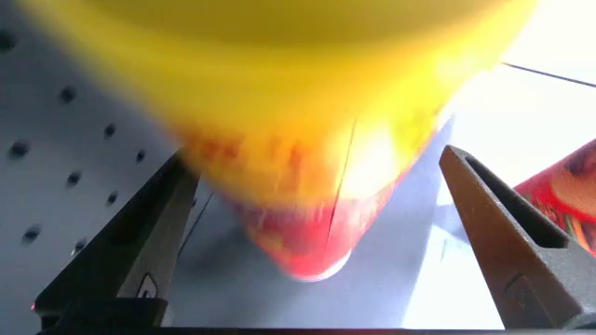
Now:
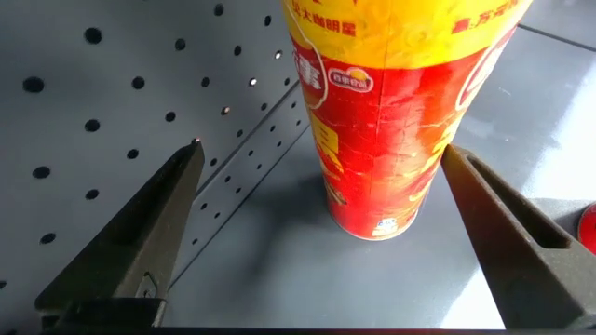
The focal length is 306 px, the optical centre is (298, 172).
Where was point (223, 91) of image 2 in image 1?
[103, 179]
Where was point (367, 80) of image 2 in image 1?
moved
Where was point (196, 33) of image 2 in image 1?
[42, 130]
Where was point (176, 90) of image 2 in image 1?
[30, 203]
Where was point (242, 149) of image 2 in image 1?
hidden
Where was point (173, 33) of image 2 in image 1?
[1, 140]
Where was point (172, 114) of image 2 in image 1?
[34, 230]
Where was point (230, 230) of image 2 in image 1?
hidden
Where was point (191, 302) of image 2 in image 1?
out of view
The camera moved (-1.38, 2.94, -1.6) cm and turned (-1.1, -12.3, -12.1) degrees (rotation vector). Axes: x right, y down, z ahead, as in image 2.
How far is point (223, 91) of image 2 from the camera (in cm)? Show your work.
In image 1: (103, 179)
Lens distortion: small
With the camera's turn undone = (103, 179) rotated by (1.1, 12.3, 12.1) degrees = (188, 142)
Disparity in y = 142 − 91 = 51 px
Pixels from centre = 142 − 172 = -30 px
Depth = (focal length × move down − pixels from centre × move ahead) / disparity = (306 × 2.94 − (-30) × (-1.6)) / 51 = (899.64 − 48) / 51 = 851.64 / 51 = 16.7 cm
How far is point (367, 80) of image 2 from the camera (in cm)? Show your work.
In image 1: it moved, so can't triangulate
Estimated depth ≈ 8.2 cm
